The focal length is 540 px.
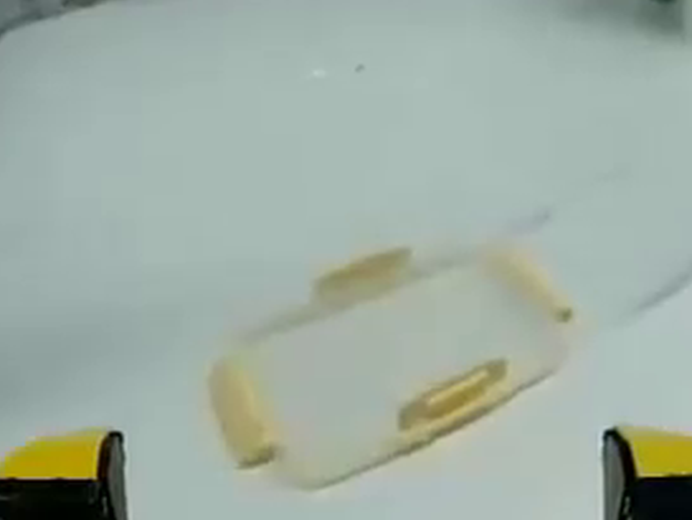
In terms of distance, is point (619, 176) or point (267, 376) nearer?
point (267, 376)

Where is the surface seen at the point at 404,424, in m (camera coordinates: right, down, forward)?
(0.027, 0.079, 0.250)

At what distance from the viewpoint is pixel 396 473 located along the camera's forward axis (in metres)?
0.245

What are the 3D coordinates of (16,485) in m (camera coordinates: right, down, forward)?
(-0.064, 0.047, 0.085)

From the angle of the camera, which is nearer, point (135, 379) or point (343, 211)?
point (135, 379)

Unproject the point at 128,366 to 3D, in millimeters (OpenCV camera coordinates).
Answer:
(-126, 65, 294)

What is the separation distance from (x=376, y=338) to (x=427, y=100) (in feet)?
0.968

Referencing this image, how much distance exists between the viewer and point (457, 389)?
24.6 centimetres

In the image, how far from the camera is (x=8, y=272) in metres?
0.350

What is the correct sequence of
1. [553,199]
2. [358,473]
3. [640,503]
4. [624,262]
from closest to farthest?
[640,503] < [358,473] < [624,262] < [553,199]

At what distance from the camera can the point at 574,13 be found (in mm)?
723

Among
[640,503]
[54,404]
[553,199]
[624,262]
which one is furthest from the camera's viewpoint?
[553,199]

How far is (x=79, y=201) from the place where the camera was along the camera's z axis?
41.1 cm

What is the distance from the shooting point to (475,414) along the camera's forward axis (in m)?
0.265

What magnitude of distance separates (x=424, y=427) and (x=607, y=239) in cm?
20.1

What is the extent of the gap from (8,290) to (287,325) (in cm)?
21.2

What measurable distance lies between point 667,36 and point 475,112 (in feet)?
1.453

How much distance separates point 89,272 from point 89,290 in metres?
0.018

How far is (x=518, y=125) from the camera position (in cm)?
46.8

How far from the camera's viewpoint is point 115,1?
2.995 ft

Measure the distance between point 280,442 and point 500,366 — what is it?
0.115m

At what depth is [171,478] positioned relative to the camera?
243 mm

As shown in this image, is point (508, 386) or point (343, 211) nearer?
point (508, 386)
